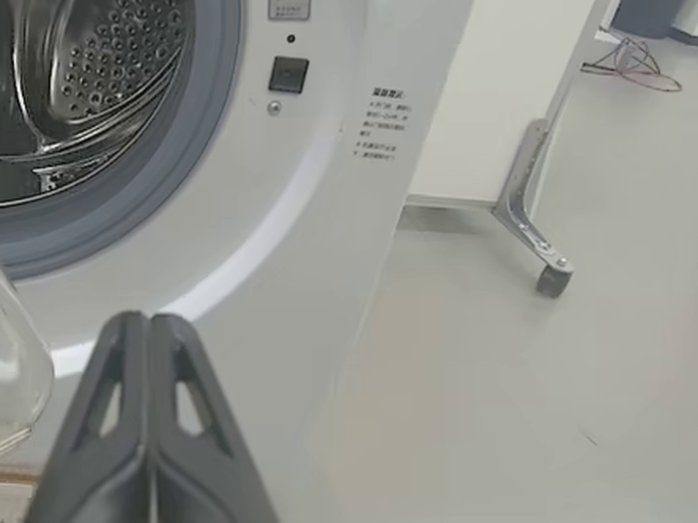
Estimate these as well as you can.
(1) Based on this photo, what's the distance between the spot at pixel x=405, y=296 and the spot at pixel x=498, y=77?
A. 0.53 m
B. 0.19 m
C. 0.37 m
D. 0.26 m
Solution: C
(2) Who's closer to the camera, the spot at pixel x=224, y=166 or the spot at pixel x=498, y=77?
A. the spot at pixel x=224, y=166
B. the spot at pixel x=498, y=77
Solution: A
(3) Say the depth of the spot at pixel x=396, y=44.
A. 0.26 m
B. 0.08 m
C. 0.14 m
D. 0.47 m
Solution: D
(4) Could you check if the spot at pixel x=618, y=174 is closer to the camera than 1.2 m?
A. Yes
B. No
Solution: B
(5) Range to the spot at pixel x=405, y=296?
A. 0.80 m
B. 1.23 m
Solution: B
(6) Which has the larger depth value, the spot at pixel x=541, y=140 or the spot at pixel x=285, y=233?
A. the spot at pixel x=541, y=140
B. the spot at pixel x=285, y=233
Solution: A
